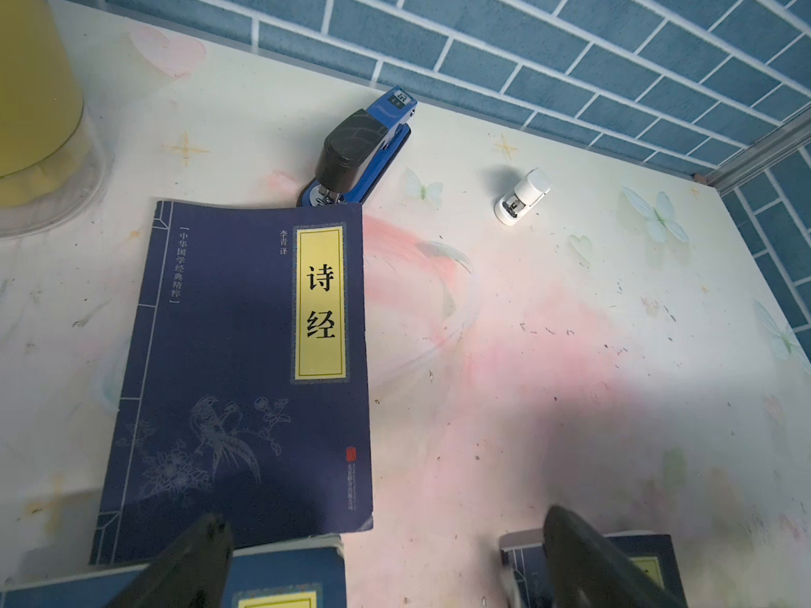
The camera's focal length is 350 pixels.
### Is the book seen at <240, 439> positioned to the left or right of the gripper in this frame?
Left, judging by the image.

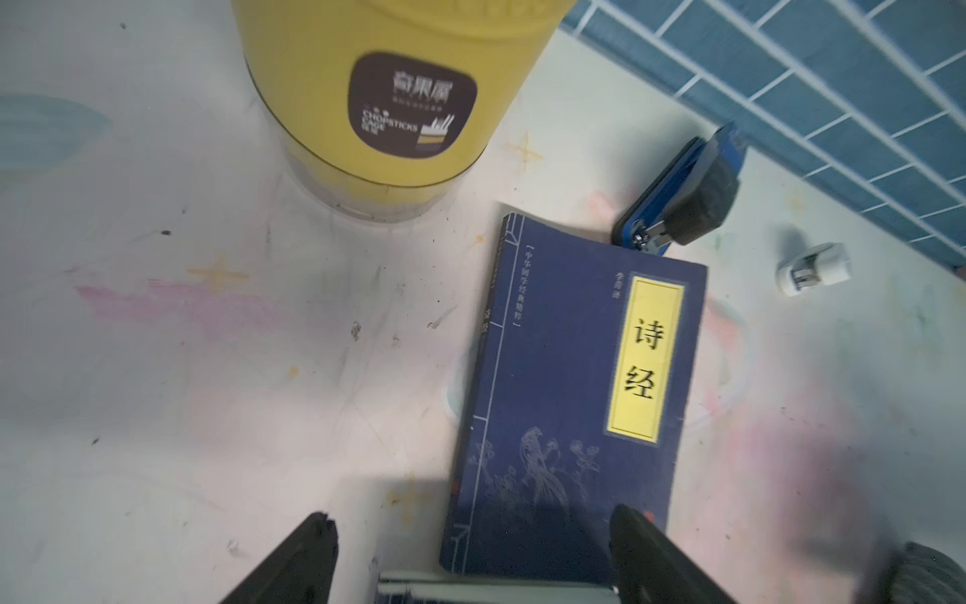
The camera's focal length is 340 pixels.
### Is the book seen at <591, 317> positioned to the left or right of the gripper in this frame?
Right, judging by the image.

